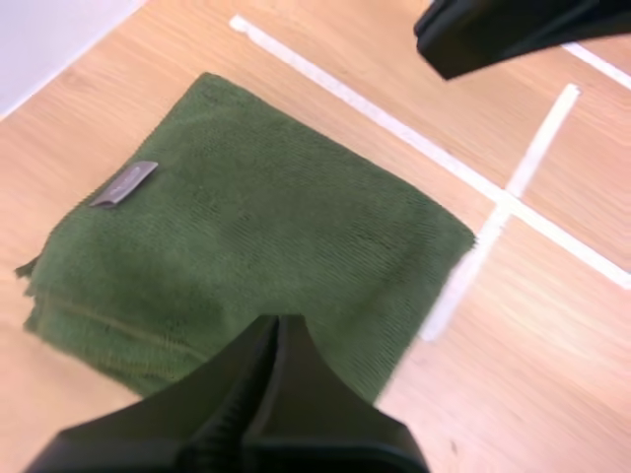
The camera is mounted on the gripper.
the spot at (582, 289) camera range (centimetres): 26.1
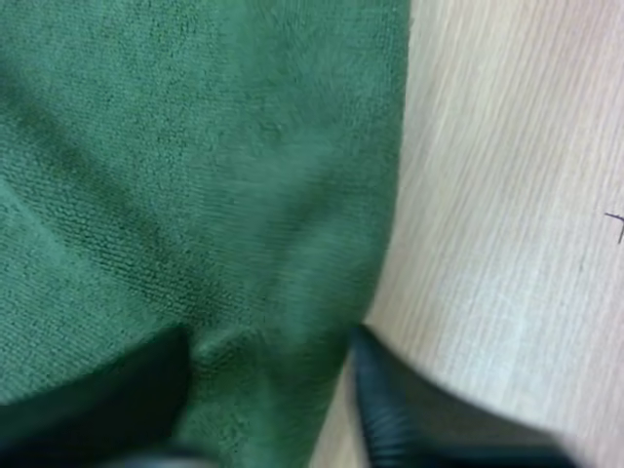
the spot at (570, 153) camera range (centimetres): 14.5
